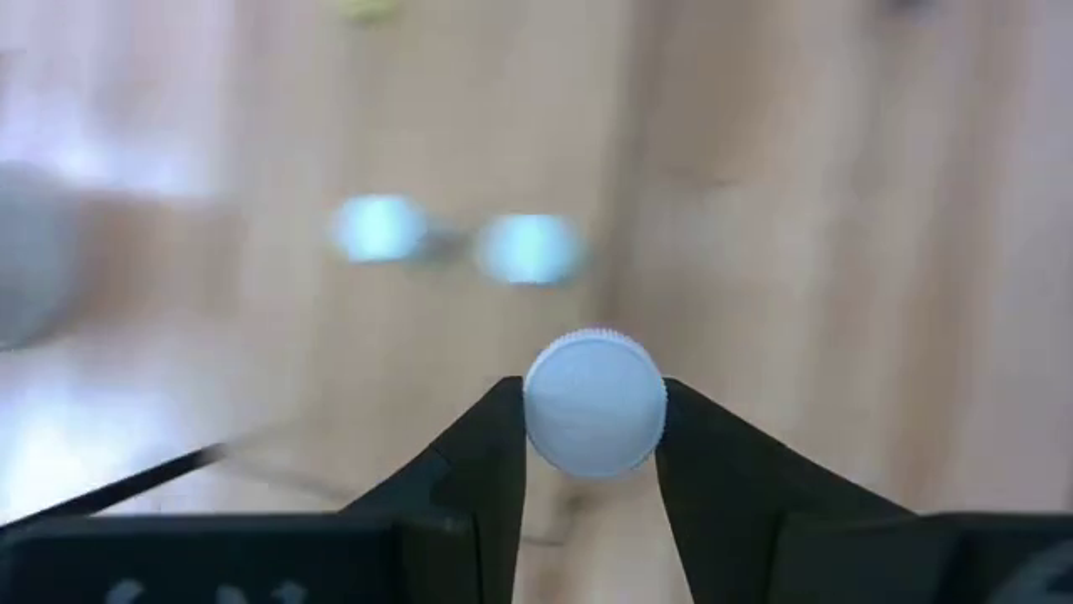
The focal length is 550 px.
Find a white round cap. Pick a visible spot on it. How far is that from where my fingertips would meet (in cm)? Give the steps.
Where the fingertips would meet: pixel (591, 401), depth ≈ 11.0 cm
White round cap: pixel (596, 403), depth ≈ 9.8 cm
Forward = object depth - fingertip depth = 9.8 - 11.0 = -1.2 cm
Right of the fingertips ≈ 0.0 cm
Down from the fingertips ≈ -0.2 cm
Total distance = √(forward² + right² + down²) = √((-1.2)² + 0.0² + (-0.2)²) = 1.2 cm
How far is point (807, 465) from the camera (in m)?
0.069
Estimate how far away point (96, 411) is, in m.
0.365
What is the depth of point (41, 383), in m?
0.372
